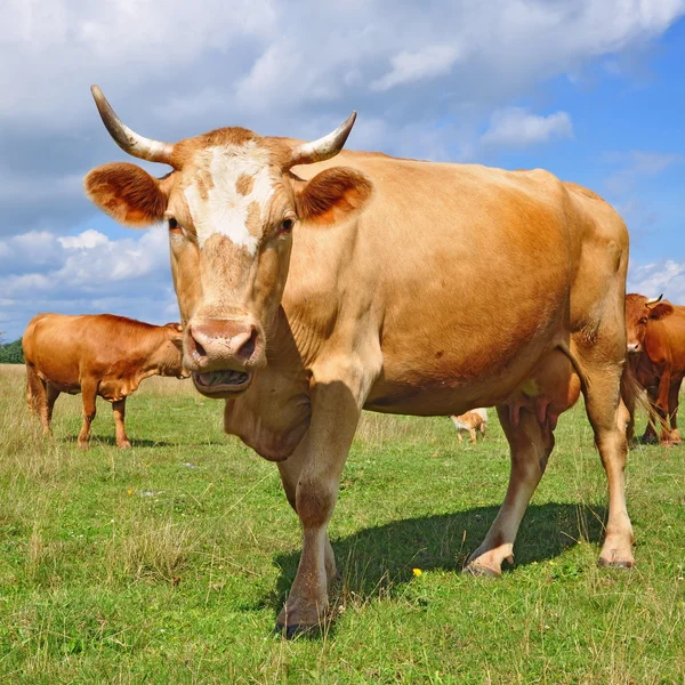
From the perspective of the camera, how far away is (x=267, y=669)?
149 inches

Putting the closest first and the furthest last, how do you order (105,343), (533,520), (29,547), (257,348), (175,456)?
1. (257,348)
2. (29,547)
3. (533,520)
4. (175,456)
5. (105,343)

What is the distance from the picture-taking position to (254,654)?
4.01m

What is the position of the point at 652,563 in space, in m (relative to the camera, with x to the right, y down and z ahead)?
(2.20, 1.57, 5.76)

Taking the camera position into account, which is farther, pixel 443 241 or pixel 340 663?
pixel 443 241

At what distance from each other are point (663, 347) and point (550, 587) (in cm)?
1261

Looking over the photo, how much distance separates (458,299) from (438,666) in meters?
2.31

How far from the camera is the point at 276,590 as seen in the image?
5199 mm

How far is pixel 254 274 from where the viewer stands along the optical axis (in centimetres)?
395

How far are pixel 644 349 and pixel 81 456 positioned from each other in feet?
37.4

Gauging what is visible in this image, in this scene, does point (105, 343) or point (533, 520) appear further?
point (105, 343)

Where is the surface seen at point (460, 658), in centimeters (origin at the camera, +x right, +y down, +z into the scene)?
(59, 157, 405)

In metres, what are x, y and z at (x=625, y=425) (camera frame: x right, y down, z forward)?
(2.37, 0.69, 6.80)

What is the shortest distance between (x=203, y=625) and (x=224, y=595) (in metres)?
0.57

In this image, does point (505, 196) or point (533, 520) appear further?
point (533, 520)

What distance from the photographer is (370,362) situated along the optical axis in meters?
4.81

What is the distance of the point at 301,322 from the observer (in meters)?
4.58

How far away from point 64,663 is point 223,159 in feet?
8.47

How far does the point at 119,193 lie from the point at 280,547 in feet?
9.92

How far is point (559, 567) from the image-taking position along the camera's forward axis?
574cm

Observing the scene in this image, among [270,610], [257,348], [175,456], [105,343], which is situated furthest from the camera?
[105,343]

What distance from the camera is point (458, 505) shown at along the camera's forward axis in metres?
8.02

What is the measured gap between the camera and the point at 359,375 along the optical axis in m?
4.68
